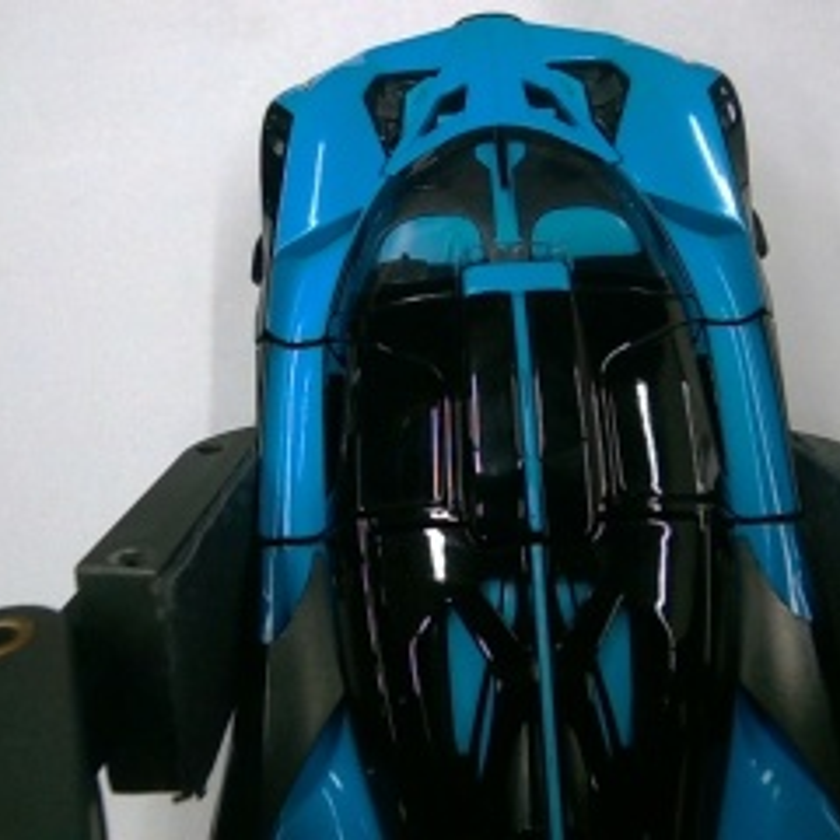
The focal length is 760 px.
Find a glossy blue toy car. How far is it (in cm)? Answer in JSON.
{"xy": [526, 474], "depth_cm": 7.4}
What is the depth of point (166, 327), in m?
0.123
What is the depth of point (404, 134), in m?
0.090
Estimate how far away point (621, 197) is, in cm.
8.5
